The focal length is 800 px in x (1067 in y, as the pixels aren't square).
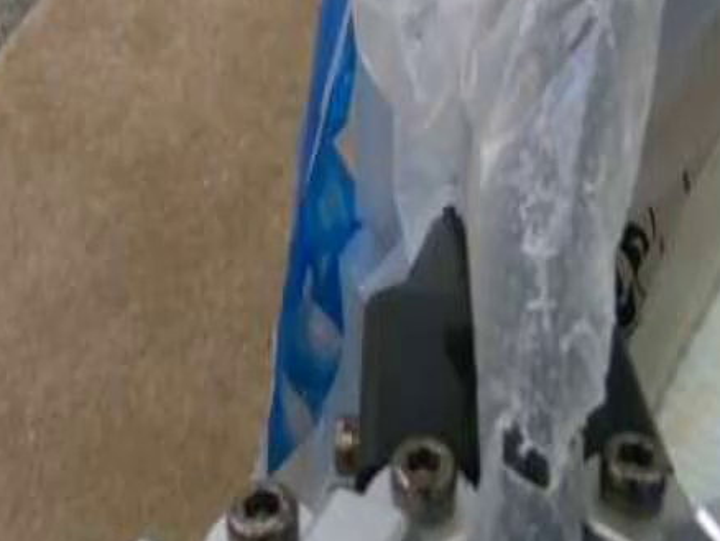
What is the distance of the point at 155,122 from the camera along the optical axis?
0.484 metres

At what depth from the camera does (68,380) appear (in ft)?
1.389

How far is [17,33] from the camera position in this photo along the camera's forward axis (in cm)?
50.6

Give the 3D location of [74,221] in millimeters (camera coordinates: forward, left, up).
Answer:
(458, 159, 21)

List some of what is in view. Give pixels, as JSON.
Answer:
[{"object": "bag", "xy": [533, 176]}]

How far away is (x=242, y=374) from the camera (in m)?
0.427

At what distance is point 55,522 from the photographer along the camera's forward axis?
39.7 cm

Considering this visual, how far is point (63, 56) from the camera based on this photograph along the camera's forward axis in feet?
1.641

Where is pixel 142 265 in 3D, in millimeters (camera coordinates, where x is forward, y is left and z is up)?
(450, 119, 2)

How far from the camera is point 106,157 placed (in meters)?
0.474

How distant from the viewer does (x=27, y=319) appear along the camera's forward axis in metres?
0.435
